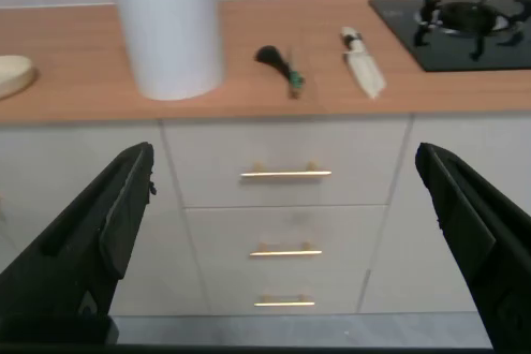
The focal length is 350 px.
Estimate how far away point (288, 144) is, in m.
0.559
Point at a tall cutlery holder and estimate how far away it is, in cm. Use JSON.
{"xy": [166, 32], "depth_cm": 45.3}
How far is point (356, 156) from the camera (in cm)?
57.6
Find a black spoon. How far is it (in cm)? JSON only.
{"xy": [279, 64], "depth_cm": 57.3}
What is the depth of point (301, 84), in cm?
53.0
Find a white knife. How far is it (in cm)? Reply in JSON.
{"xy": [362, 64], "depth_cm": 56.9}
